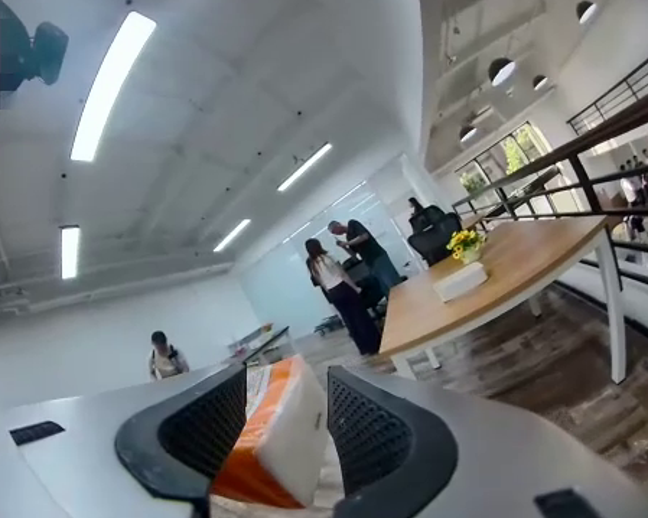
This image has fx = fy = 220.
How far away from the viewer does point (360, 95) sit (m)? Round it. I'd say 3.57 meters.
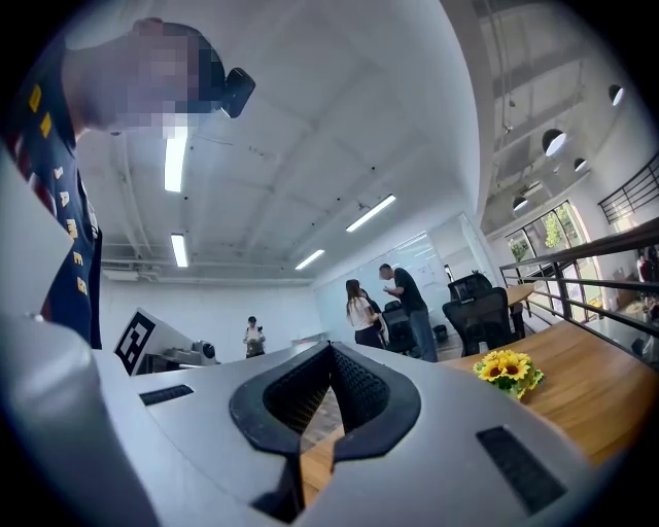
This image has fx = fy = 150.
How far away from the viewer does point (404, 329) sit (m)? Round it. I'd say 2.40 meters.
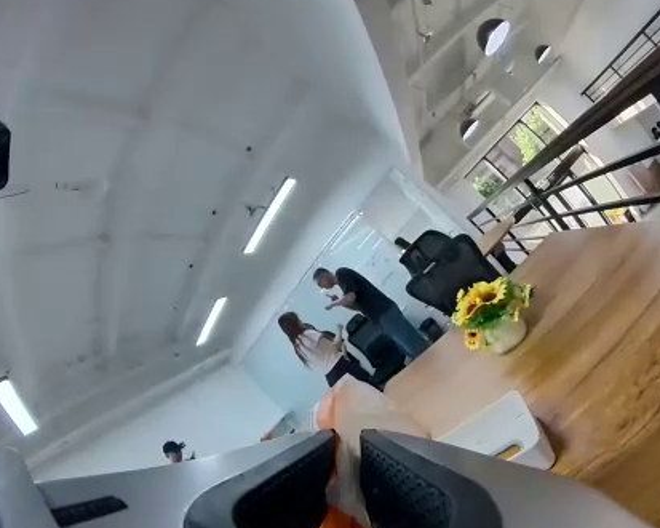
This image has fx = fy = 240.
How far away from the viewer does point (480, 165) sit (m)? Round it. I'd say 5.52 meters.
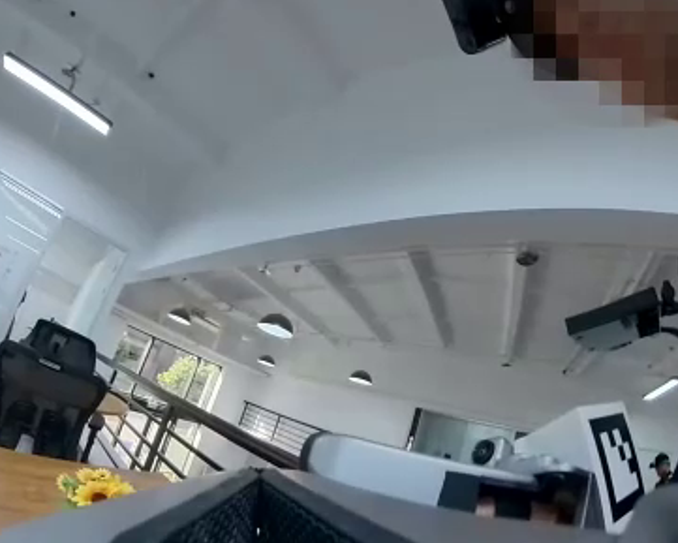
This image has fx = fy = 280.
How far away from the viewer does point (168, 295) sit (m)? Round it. I'd say 5.63 meters.
